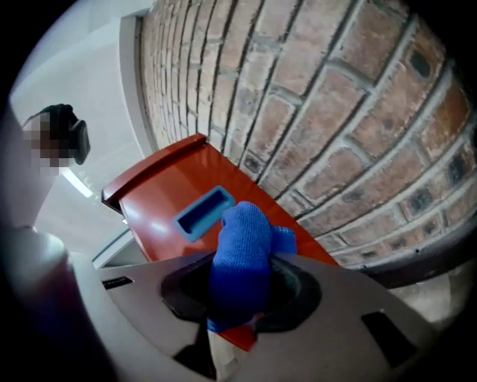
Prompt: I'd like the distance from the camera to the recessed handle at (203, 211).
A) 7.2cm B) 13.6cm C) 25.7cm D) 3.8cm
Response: B)

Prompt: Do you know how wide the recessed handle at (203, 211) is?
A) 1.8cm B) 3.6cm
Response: B)

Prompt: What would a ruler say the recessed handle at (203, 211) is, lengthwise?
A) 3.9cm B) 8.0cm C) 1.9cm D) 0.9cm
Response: B)

